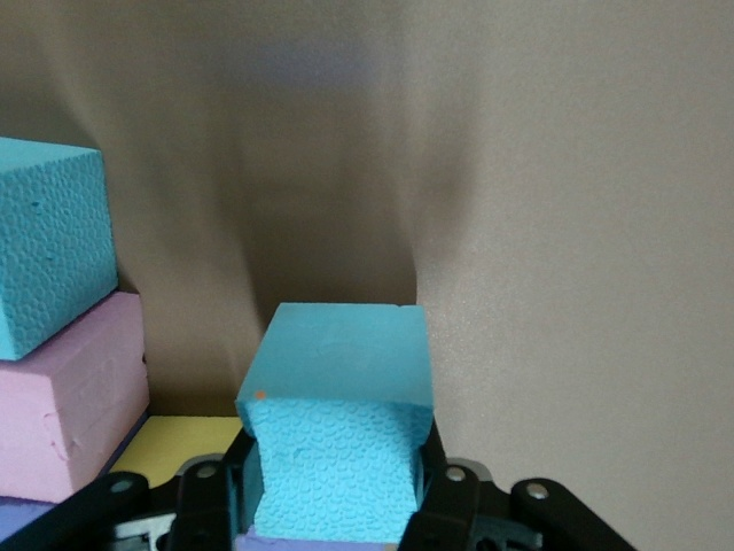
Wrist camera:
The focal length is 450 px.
### Find which of the light blue block at 337,424 and the surface at 525,468 lies farther from the camera.
I think the surface at 525,468.

### Find which of the surface at 270,449 and the surface at 336,130 lies farther from the camera.
I think the surface at 336,130.

### Find which of the surface at 380,373 and the surface at 306,125 lies farther from the camera.
I think the surface at 306,125.

### Find which of the surface at 34,356 and the surface at 438,320 lies farther from the camera.
I think the surface at 438,320.

